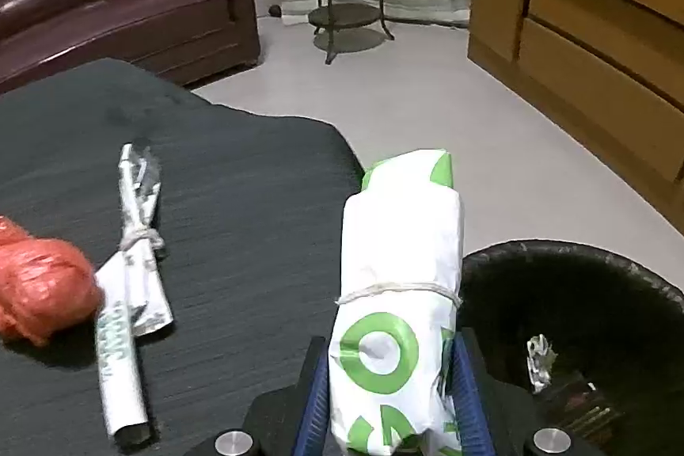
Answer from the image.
**How much is the width of the white tied paper roll near (404,225)? Use inches. Roughly is fine. Leave out the unit.**
1

**The white tied paper roll near (404,225) and the plant stand: which one is nearer to the camera?**
white tied paper roll

